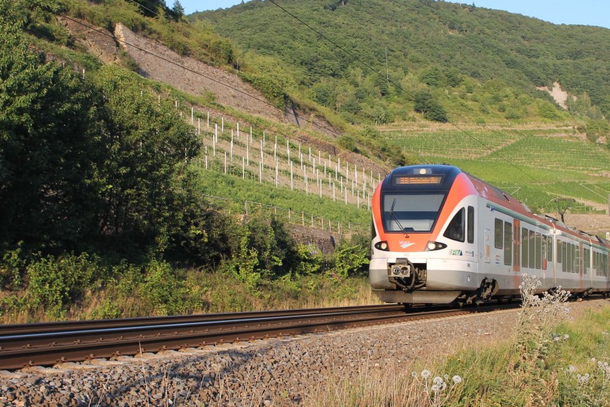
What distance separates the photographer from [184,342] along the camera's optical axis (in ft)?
37.3

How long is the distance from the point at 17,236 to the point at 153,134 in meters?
5.45

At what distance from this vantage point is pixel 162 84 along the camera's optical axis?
58218 mm

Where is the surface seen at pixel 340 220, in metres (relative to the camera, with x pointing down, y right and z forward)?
(0.86, 1.78, 38.25)

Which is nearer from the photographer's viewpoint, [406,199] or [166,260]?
[406,199]

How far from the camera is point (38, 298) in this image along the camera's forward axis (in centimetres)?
1698

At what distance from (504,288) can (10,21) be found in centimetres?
1539

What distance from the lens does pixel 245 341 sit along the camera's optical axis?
39.7ft

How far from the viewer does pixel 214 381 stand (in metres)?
8.73

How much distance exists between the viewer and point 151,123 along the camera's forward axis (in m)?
22.1

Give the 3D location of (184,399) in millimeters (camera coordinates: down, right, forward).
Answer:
(2031, -1246, 7954)

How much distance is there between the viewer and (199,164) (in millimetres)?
41840

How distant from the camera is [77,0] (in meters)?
58.6

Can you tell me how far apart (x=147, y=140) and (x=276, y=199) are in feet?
56.6

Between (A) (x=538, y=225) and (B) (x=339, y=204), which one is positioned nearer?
(A) (x=538, y=225)

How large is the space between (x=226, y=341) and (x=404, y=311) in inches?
407

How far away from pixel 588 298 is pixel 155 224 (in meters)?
25.7

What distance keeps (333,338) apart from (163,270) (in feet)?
28.6

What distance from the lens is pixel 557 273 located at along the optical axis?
27.9 metres

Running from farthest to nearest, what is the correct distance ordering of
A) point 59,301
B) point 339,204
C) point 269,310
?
point 339,204 → point 269,310 → point 59,301

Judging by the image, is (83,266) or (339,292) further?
(339,292)

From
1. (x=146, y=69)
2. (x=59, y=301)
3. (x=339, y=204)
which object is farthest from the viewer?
(x=146, y=69)

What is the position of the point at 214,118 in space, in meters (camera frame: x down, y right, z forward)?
(-5.86, -6.24, 52.90)
